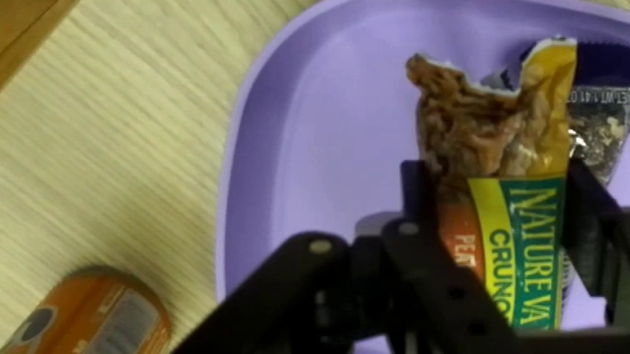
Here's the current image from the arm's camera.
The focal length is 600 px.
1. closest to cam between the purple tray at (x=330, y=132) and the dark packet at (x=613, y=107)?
The dark packet, by the look of it.
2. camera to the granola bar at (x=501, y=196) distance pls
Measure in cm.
14.9 centimetres.
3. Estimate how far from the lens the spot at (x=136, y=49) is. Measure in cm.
About 22.6 centimetres from the camera.
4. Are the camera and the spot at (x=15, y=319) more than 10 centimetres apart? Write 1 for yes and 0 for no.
1
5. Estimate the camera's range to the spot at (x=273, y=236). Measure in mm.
The camera is 251 millimetres from the spot at (x=273, y=236).
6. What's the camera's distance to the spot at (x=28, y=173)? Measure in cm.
25.8 centimetres or so.
